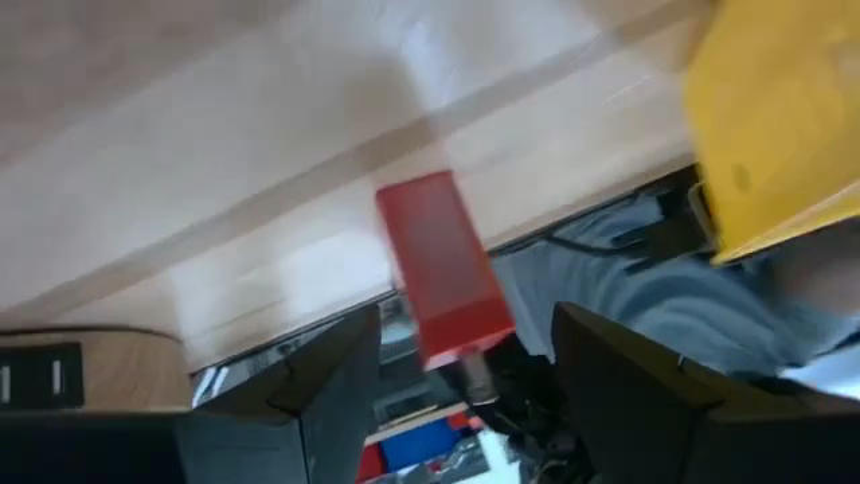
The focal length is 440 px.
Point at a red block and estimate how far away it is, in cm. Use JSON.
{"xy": [461, 313], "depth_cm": 12.6}
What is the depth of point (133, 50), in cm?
7.0
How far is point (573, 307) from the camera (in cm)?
10.3
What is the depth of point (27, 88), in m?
0.070
